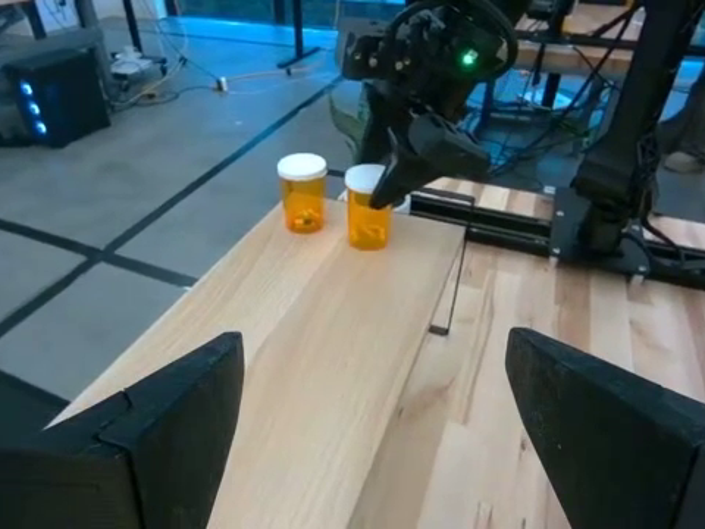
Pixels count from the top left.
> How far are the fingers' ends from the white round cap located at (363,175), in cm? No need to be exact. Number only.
33
